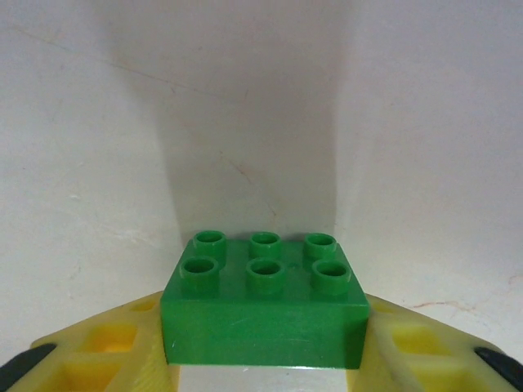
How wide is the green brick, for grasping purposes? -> Roughly 48 mm.
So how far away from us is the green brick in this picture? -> Estimated at 74 mm.
